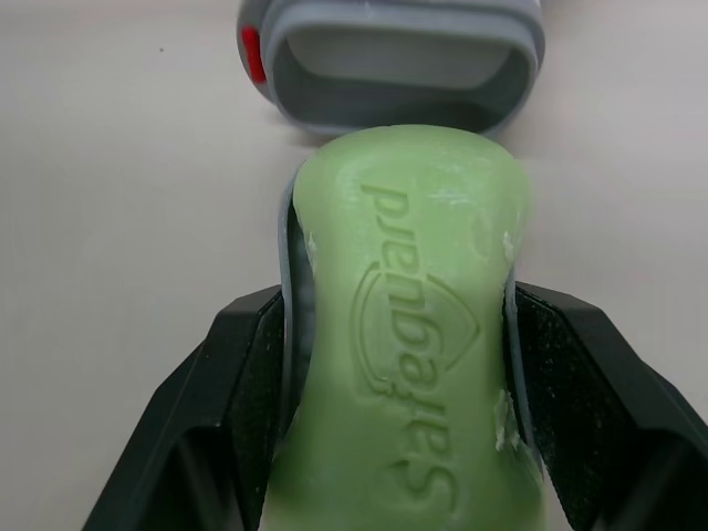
Q: Is the spot at [293, 466] more remote from the camera than the spot at [460, 60]?
A: Nope.
Q: Give the depth of the green soap bar seen at [409, 278] relative to the camera.
A: It's 3.1 inches away.
Q: How much more remote from the camera is the spot at [486, 84] than the spot at [337, 443]?
A: My estimate is 1.3 inches.
Q: Find which of the spot at [160, 408] and the spot at [497, 273] lies farther from the camera.
A: The spot at [497, 273], I'd say.
